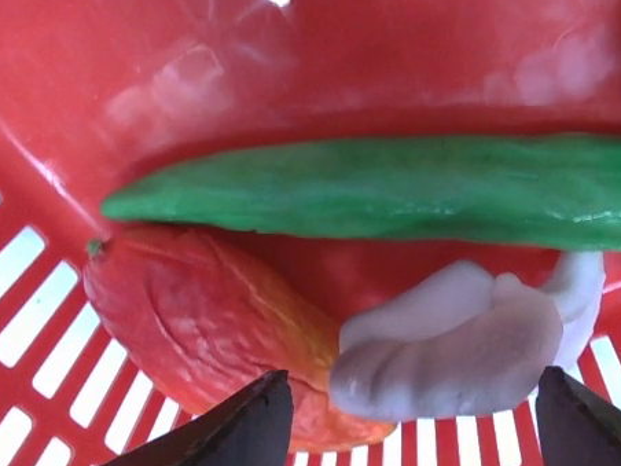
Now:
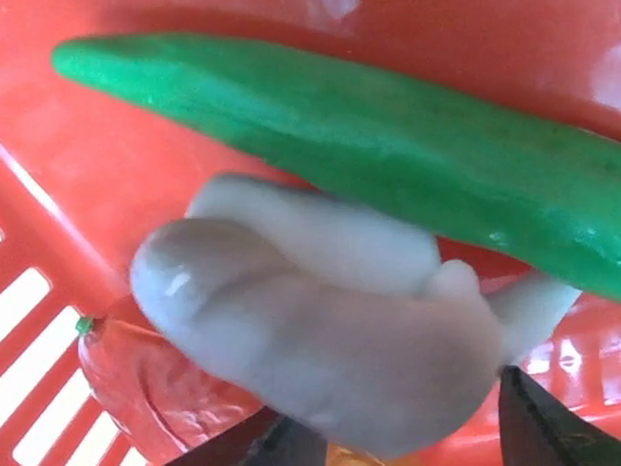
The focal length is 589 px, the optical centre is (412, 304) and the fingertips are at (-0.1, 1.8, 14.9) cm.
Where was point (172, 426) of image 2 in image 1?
[172, 330]
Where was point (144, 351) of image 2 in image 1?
[149, 265]
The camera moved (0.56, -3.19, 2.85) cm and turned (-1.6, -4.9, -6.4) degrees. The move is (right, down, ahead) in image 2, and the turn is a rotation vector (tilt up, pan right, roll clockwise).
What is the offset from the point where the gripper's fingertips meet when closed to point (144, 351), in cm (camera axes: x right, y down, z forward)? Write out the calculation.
In image 1: (149, 265)
Lens distortion: small
Without the rotation = (149, 265) rotated by (1.6, 4.9, 6.4) degrees = (213, 225)
Shift in y = 225 - 351 = -126 px
Pixels from centre = 225 - 304 = -79 px
Depth = (focal length * move down - pixels from centre * move ahead) / shift = (589 * (-3.19) - (-79) * 2.85) / (-126) = (-1878.91 - (-225.15)) / (-126) = -1653.76 / (-126) = 13.1 cm
Right of the camera = (x - centre x) * depth / focal length = (144 - 412) * 13.1 / 589 = -6.0 cm
Down from the camera = (y - centre y) * depth / focal length = (351 - 304) * 13.1 / 589 = 1.0 cm
Offset = (right, down, depth) - fingertips = (-6.0, 1.0, 13.1) - (-0.1, 1.8, 14.9) = (-5.9, -0.8, -1.8) cm
Would the fingertips close on that exact spot? no
